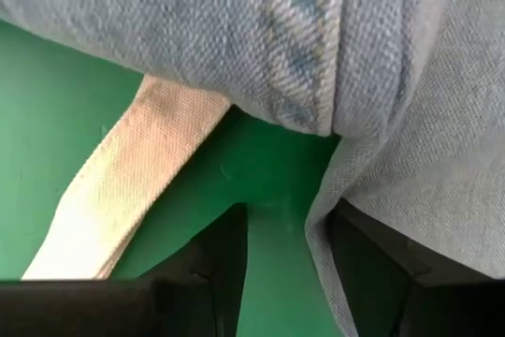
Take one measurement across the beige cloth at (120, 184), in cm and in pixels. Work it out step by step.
Physical span: about 2.6 cm
Opposite edges: (86, 161), (150, 206)
Span in pixels = sqrt((150 - 86)^2 + (206 - 161)^2) = 78 px
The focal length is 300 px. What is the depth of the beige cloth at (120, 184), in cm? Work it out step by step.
Distance = focal length * physical span / span in pixels = 300 * 2.6 / 78 = 10.0 cm
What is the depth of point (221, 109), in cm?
9.2
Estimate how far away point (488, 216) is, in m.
0.099
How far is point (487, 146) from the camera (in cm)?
9.2
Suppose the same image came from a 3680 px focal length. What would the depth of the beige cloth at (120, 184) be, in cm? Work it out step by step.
Distance = focal length * physical span / span in pixels = 3680 * 2.6 / 78 = 122.7 cm
